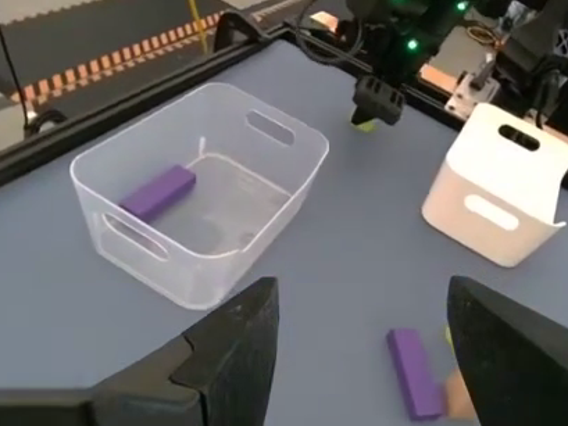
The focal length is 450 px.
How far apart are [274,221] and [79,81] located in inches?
70.78

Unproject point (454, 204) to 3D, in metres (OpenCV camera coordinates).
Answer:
(0.179, -0.009, 0.459)

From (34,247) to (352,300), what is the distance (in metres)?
0.266

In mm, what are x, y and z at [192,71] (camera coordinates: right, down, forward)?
(-112, -174, 571)

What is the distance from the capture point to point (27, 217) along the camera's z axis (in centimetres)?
39.0

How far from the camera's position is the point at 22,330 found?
324 millimetres

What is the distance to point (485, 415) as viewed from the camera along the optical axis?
0.274 feet

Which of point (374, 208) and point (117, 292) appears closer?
point (117, 292)

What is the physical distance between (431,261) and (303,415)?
0.218m

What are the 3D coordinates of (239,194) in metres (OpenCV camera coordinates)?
(-0.044, -0.018, 0.462)

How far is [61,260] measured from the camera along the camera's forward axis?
1.212ft

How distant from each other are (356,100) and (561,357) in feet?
1.436

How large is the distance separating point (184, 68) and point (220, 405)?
21.83 inches

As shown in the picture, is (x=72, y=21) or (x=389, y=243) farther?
(x=72, y=21)

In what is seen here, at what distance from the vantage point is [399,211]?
1.643ft

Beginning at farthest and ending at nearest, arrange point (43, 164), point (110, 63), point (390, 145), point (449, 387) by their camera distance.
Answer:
point (110, 63) → point (390, 145) → point (43, 164) → point (449, 387)

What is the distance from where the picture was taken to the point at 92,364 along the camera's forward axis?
0.317 metres

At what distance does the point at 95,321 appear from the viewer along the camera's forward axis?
1.112 ft

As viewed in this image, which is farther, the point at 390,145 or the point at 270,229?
the point at 390,145

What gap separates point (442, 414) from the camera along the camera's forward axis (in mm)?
331

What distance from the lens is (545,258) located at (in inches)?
19.67

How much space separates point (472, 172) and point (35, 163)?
16.31 inches

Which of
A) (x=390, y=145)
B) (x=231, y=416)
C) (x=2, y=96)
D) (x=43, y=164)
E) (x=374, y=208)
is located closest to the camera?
(x=231, y=416)
